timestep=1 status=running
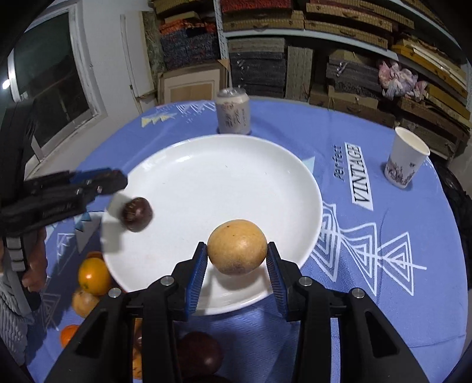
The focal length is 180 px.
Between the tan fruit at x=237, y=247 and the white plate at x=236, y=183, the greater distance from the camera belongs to the white plate.
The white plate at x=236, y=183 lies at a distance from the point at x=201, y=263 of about 15.8 cm.
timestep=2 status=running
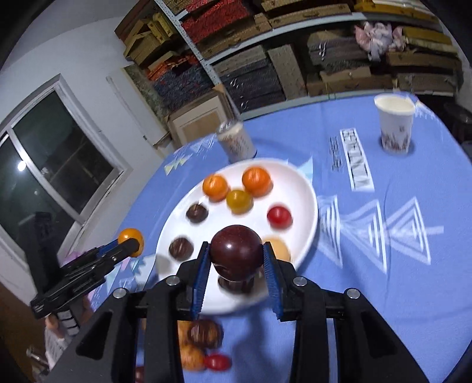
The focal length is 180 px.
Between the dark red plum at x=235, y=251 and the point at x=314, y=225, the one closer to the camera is the dark red plum at x=235, y=251.
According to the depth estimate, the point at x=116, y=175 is 126.3 cm from the camera.
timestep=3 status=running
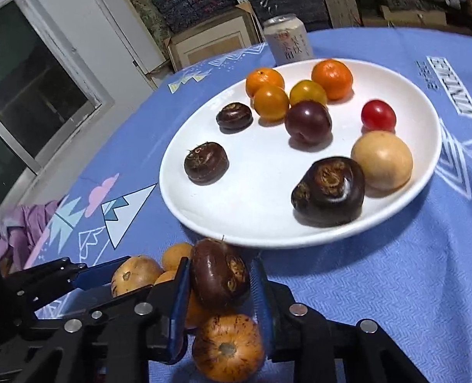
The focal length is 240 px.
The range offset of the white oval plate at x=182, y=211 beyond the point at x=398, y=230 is 4.2 cm.
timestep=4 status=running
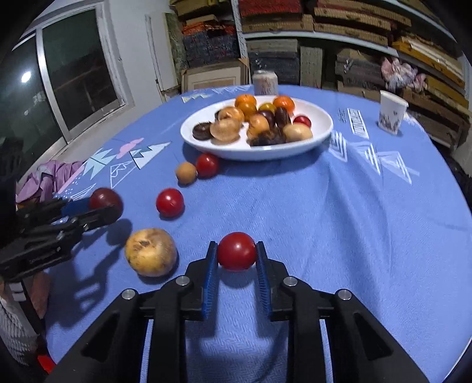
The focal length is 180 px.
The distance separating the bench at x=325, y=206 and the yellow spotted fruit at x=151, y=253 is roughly 17.1 cm.
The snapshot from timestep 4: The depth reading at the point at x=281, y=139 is 21.7 cm.
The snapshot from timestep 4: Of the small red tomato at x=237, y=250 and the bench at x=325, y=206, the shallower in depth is the small red tomato.
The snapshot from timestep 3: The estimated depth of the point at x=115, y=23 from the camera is 108.5 cm.
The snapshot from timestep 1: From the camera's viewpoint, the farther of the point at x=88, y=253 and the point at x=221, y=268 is the point at x=88, y=253.
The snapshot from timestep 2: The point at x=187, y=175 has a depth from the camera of 49.9 cm.
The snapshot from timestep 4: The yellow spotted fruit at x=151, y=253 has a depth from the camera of 12.9 cm.
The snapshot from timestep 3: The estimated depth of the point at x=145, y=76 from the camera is 136.2 cm.
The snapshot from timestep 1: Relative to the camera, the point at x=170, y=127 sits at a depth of 41.3 cm.
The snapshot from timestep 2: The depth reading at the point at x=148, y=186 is 59.9 cm.
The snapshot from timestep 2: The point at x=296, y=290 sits 7.2 cm from the camera.
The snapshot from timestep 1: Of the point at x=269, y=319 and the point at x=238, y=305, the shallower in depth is the point at x=238, y=305.
